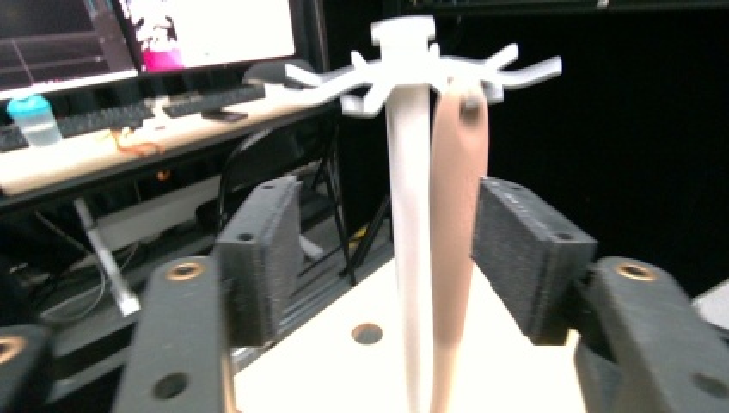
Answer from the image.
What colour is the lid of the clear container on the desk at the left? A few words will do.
Bright blue
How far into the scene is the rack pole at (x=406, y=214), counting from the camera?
Close to 18.7 cm.
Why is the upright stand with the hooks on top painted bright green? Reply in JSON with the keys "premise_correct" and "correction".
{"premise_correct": false, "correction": "The stand with the hooks is white, not bright green."}
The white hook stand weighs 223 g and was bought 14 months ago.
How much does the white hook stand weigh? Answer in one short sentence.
The white hook stand weighs 223 g.
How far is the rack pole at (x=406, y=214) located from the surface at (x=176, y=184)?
I'd say 172.3 cm.
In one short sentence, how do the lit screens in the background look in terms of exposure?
The screen on the right is overexposed, with much of it washed out to white.
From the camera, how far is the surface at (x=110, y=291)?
That's 164.4 cm.
